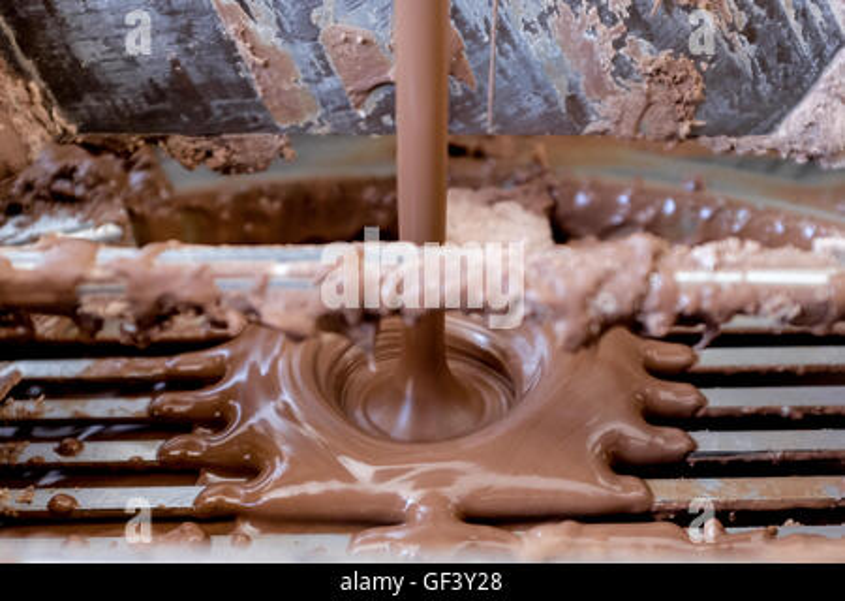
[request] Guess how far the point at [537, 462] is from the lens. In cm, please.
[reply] The point at [537, 462] sits about 49.4cm away.
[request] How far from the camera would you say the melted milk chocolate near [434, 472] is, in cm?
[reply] 48.8cm, roughly.
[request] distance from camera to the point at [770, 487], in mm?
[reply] 491mm.
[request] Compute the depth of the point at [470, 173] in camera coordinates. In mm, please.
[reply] 649mm or so.
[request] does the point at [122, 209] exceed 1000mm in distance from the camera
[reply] No
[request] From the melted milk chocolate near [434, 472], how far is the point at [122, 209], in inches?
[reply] Straight line: 9.3in.
